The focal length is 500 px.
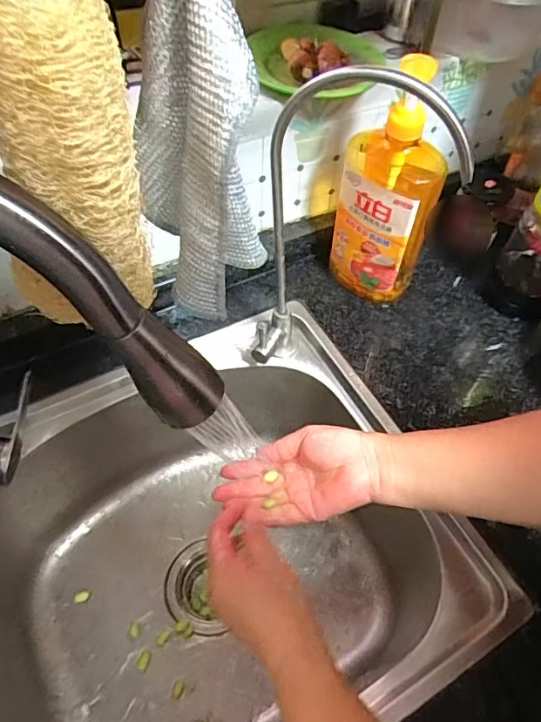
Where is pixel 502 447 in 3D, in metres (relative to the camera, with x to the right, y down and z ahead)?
(0.171, 0.063, 0.362)

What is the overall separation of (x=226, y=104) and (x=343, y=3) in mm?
452

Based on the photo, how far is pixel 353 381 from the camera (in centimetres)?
55.2

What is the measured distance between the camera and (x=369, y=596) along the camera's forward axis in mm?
601

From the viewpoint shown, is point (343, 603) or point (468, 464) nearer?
point (468, 464)

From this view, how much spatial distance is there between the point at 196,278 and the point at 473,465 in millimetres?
243

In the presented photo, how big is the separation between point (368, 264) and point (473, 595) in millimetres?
357

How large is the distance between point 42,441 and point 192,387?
0.882 feet

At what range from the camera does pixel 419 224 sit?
21.90 inches

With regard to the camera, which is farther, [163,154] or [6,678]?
[6,678]

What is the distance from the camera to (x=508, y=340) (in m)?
0.590

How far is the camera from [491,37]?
59.6 cm

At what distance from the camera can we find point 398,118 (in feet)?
1.502

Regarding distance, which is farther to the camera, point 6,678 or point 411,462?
point 6,678

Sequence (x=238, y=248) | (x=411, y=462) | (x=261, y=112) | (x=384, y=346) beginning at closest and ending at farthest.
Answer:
1. (x=238, y=248)
2. (x=411, y=462)
3. (x=261, y=112)
4. (x=384, y=346)

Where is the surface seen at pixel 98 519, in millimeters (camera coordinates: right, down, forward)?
(-217, 200, 643)

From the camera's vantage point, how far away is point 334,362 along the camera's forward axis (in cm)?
56.9

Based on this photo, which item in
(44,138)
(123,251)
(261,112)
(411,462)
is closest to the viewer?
(44,138)

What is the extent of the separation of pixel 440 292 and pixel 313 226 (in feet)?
0.602

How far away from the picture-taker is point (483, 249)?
0.671 metres

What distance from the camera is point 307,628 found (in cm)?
34.6

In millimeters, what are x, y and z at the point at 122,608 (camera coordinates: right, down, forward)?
(-173, 289, 597)

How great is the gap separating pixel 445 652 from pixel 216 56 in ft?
1.492
